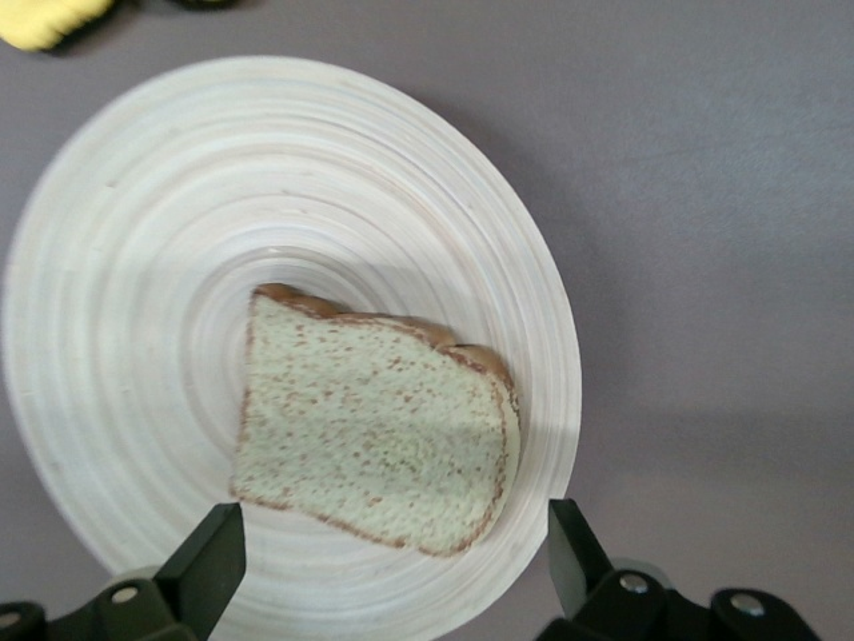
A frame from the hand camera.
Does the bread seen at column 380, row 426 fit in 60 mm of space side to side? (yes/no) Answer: No.
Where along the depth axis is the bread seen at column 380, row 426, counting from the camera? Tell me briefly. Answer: I'd estimate 247 mm.
